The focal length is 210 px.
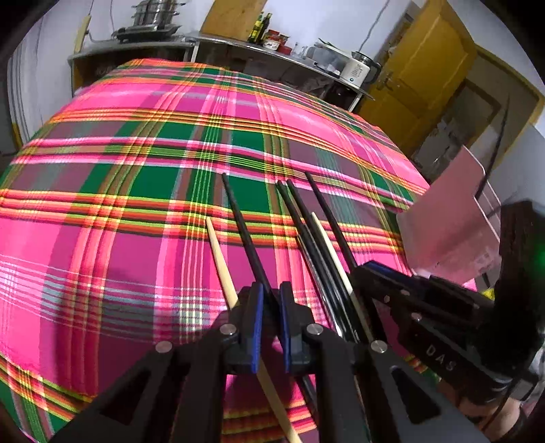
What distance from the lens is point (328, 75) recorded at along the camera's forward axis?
877 mm

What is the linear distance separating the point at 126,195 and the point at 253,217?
0.321 feet

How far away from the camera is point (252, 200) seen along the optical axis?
6.43 inches

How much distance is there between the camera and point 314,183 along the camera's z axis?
202 mm

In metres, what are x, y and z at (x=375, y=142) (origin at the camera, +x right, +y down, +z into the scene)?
(0.240, -0.209, 0.400)

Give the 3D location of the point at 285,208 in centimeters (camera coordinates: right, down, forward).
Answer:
(1.4, -2.1, 17.2)

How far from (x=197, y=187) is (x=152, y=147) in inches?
2.63

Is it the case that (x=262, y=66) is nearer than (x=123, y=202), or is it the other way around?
(x=123, y=202)

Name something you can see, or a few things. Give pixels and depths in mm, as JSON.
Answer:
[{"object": "wooden chopstick", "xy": [220, 259], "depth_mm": 127}, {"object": "plaid tablecloth", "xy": [136, 239], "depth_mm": 113}]

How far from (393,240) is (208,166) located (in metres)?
0.208

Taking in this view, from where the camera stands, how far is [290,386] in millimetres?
98

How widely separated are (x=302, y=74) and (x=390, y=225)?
4.677 ft

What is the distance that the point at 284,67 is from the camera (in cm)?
108.6

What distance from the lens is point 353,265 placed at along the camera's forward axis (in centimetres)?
16.1

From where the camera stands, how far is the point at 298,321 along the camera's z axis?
8.4 cm

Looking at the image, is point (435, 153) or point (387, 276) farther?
point (435, 153)

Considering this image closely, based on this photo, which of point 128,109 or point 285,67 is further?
point 285,67

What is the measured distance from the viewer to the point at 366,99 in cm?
110.4
